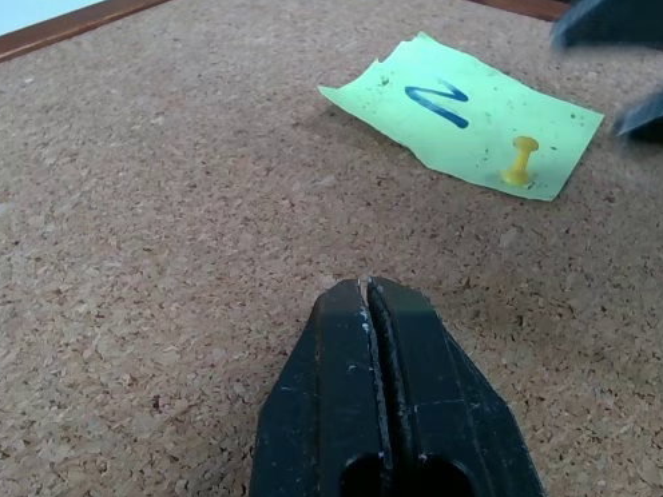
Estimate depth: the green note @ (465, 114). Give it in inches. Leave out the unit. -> 6.8
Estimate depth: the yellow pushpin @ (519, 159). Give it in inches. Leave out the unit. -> 6.0
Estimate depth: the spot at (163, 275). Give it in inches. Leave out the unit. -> 4.6
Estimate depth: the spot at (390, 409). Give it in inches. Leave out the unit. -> 2.6
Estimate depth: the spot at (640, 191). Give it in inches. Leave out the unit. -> 5.7
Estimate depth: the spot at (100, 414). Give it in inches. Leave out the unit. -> 3.7
